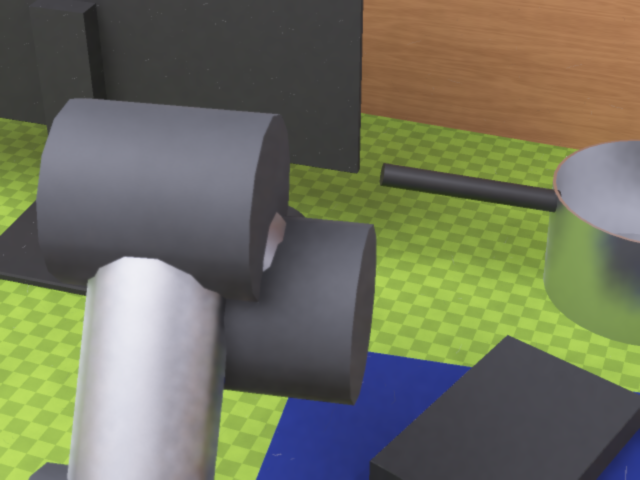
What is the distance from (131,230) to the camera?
0.582m

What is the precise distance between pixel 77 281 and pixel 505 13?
0.841 m

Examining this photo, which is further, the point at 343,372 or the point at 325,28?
the point at 325,28

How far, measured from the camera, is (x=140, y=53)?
106.3 centimetres

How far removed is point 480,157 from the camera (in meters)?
1.375

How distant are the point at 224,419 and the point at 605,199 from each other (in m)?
0.482

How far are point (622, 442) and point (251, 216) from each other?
509mm

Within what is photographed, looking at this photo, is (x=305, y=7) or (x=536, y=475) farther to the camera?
(x=305, y=7)

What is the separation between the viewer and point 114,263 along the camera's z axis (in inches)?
23.40

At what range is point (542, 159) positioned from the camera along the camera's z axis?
137.1 cm

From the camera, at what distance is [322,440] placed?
96.8cm

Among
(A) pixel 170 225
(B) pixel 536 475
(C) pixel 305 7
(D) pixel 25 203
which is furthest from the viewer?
(D) pixel 25 203

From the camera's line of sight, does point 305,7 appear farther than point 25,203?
No

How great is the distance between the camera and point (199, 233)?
22.66 inches

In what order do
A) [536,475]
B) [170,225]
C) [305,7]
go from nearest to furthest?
[170,225], [536,475], [305,7]

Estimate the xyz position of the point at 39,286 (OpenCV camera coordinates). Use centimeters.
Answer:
(-28.3, 4.7, 115.1)

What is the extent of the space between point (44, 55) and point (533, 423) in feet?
1.818

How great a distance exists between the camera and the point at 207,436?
60.7 cm

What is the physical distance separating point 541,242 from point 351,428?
1.171 ft

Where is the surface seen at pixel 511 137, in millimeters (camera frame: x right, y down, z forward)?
(237, -127, 1415)

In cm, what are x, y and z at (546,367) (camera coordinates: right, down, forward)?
(19.8, 11.2, 100.0)

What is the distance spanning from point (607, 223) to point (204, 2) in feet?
1.634

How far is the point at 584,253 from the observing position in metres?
1.057
